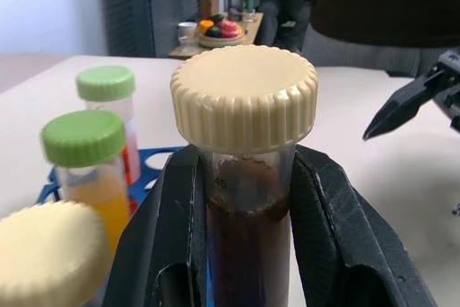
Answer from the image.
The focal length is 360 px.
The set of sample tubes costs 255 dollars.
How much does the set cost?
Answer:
The set costs 255 dollars.
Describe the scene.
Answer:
A black gripper is around a clear tube of dark liquid with a cream ridged lid. To the left are more capped tubes, two with green lids, near a blue rack on a pale table. A plate of what looks like fruit and a mug are in the background, and another dark gripper tip is on the right.
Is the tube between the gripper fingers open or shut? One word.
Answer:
Shut
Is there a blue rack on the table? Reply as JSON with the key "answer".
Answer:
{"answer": "yes"}
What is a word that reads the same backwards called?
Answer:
A palindrome
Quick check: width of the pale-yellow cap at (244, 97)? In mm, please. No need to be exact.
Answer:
30 millimeters
